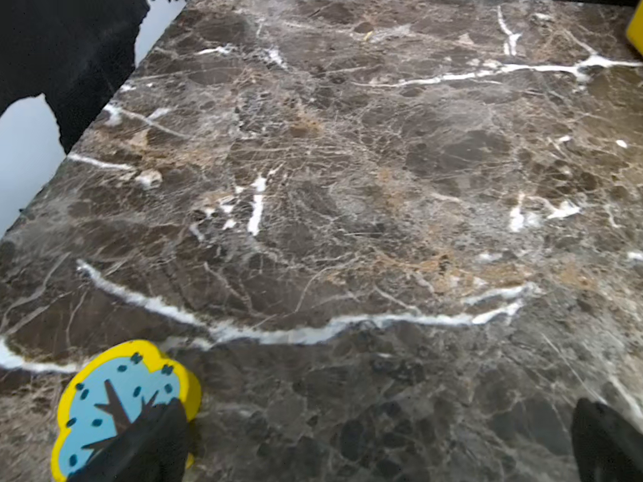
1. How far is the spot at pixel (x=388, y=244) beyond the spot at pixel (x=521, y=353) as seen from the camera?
37 millimeters
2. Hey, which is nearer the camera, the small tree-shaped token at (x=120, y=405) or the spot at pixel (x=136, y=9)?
the small tree-shaped token at (x=120, y=405)
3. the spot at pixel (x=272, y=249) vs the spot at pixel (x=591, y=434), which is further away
the spot at pixel (x=272, y=249)
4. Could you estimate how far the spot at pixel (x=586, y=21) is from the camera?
284 millimeters
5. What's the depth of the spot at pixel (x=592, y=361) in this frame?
160 millimeters
